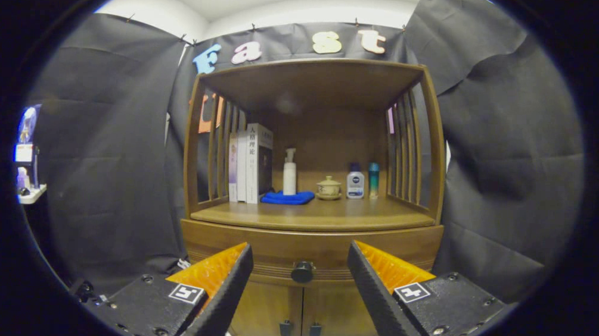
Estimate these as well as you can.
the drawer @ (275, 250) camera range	317 millimetres
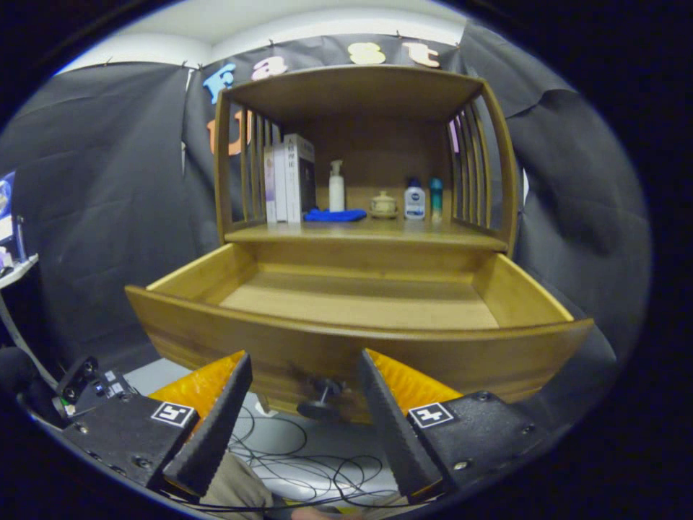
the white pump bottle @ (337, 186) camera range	638 millimetres
